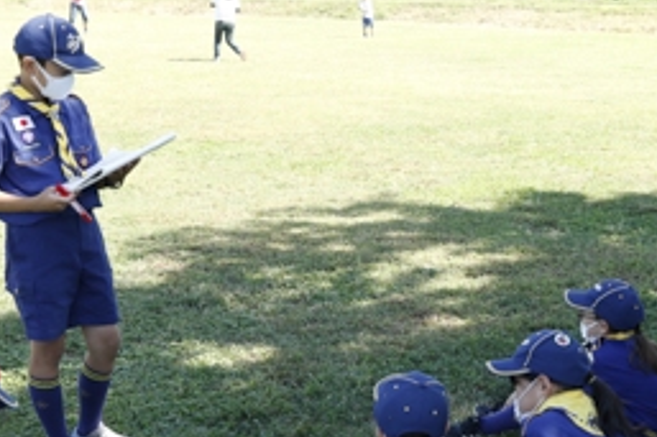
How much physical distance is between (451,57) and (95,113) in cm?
989

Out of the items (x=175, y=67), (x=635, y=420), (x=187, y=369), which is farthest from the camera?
(x=175, y=67)

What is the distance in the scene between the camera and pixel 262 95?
16.6m

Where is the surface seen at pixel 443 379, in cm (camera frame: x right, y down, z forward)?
(55, 77, 527)

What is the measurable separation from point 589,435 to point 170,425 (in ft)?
7.34

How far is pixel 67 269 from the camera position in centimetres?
453

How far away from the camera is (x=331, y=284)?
6.95 m

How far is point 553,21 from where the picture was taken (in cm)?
3289

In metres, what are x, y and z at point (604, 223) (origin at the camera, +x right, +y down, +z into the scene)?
(2.07, 0.04, 8.14)

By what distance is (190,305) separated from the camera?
6.71 meters

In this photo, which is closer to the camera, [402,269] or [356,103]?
[402,269]

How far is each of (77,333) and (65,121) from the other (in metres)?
2.12

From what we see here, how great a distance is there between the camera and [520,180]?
9936 millimetres

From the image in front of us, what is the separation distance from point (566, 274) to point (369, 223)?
2.12 meters

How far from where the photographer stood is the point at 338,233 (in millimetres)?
8251

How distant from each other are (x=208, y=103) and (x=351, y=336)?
1016 cm

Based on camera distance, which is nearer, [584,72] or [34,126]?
[34,126]

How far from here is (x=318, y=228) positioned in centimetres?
847

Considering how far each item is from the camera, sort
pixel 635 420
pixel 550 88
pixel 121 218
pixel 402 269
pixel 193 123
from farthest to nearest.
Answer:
pixel 550 88 > pixel 193 123 > pixel 121 218 > pixel 402 269 > pixel 635 420

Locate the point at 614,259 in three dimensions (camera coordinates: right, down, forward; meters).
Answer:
(1.88, 0.27, 7.11)

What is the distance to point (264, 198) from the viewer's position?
31.7ft

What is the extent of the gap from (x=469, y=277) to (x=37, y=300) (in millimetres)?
3127

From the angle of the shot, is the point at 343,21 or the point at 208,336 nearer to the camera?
the point at 208,336
